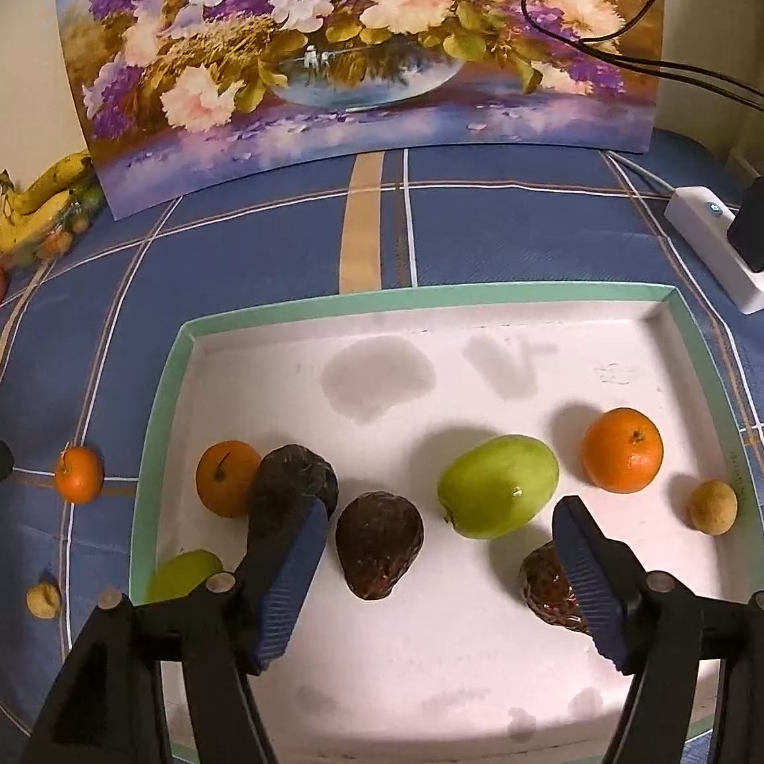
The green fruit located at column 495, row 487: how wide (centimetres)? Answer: 4.8cm
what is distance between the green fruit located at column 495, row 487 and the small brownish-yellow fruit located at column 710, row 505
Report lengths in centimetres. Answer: 10.7cm
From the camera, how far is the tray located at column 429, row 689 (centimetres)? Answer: 14.0cm
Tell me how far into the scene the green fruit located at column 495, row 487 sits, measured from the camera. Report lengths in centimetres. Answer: 14.7cm
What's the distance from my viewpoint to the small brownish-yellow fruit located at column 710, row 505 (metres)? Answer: 0.152m
